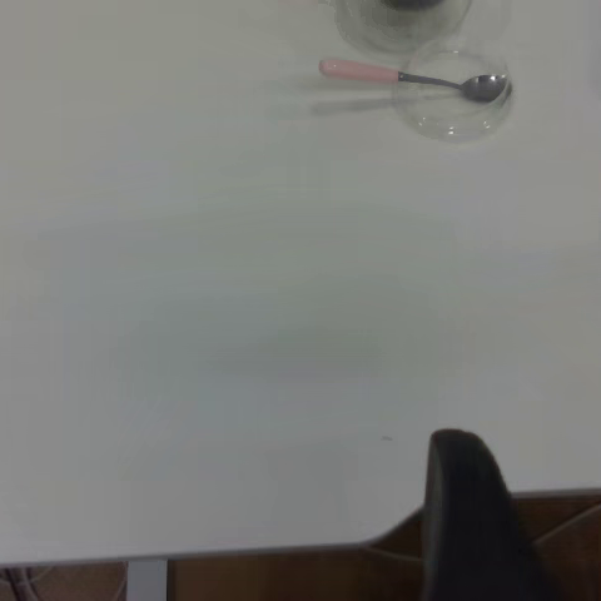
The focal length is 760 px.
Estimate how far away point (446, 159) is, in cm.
56.5
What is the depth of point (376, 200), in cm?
55.1
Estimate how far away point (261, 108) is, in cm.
59.0
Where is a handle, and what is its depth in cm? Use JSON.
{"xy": [343, 69], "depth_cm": 58.4}
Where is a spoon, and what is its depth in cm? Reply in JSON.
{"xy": [482, 88], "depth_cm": 58.7}
